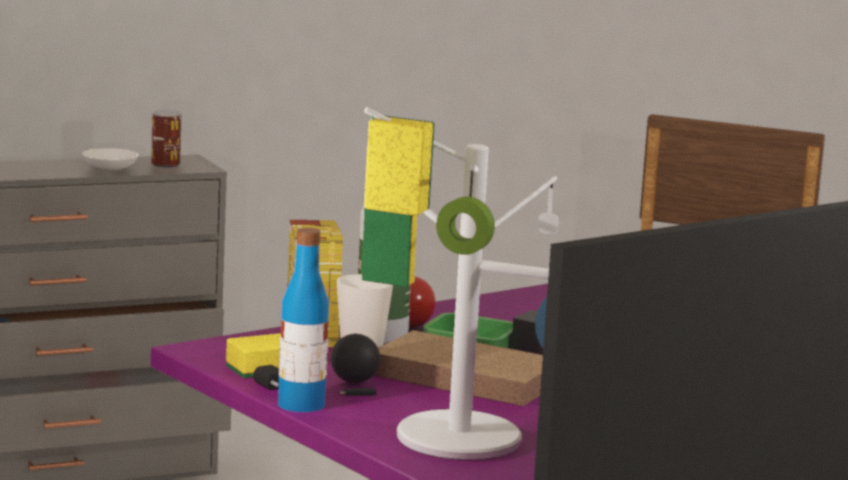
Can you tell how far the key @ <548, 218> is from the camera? About 8.4ft from the camera.
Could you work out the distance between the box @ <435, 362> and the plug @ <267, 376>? I get 0.7ft.
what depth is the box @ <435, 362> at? Estimated at 8.8ft.
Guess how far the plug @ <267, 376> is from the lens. It's about 8.6ft away.
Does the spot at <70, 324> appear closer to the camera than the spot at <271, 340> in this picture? nope
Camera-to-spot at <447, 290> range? Depth: 18.2ft.
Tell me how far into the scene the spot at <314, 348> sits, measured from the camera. I'd estimate 8.3ft.
